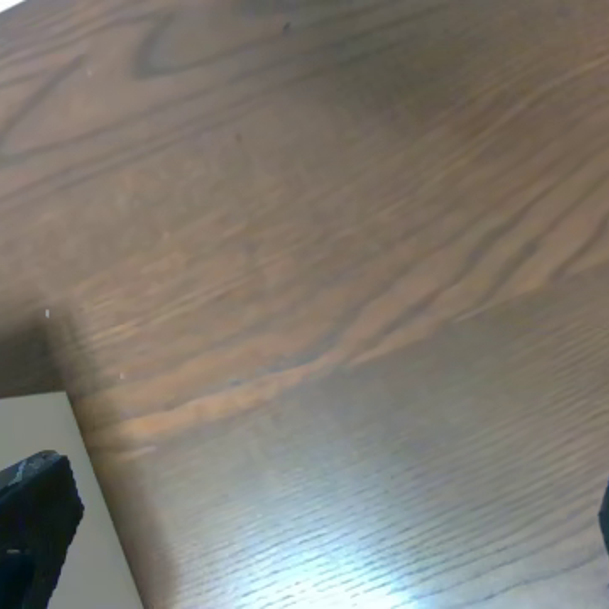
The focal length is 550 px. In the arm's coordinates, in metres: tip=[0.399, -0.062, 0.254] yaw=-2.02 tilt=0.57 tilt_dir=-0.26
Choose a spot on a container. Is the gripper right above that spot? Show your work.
Container: pixel (17, 422)
Going straight down, the gripper lands at: (381, 407)
Gap right in the image: about -0.213 m
Gap up in the image: about -0.009 m
Image right, in the arm's axes = (cos(yaw), sin(yaw)) = (cos(-2.02), sin(-2.02)) = (-0.434, -0.901)
Image up, in the arm's axes = (-sin(yaw), cos(yaw)) = (0.901, -0.434)
Move = gap right * image right + gap up * image up = -0.213 * (-0.434, -0.901) + (-0.009) * (0.901, -0.434) = (0.084, 0.196) m
Goal = tip + move = (0.399, -0.062) + (0.084, 0.196) = (0.483, 0.134) m
Distance to move = sqrt(0.084^2 + 0.196^2) = 0.213 m
Lined up (within 0.02 m)? 0.213 >= 0.02, so no
